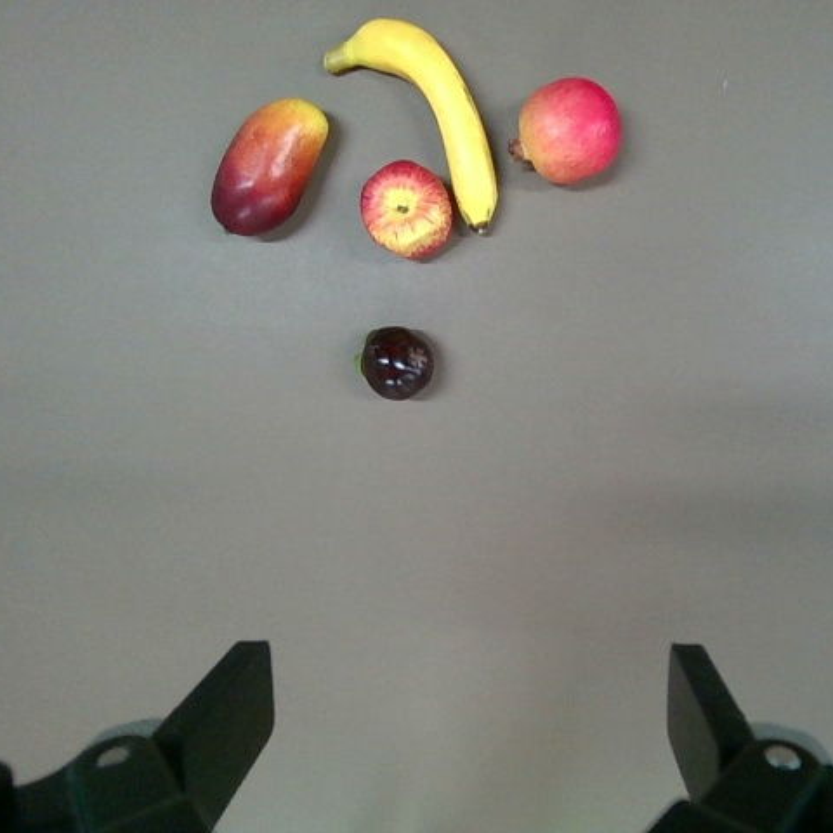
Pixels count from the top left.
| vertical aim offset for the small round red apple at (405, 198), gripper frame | 0.20 meters up. |
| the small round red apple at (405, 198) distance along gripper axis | 0.37 meters. |
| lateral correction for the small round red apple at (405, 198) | 0.07 meters to the left. |
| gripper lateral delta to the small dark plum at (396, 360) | 0.08 meters to the left. |
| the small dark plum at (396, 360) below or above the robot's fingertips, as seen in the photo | Above. |
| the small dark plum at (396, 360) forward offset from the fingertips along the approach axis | 0.39 meters. |
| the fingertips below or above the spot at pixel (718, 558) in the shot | Below. |
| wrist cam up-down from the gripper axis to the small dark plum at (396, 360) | 0.08 meters up. |
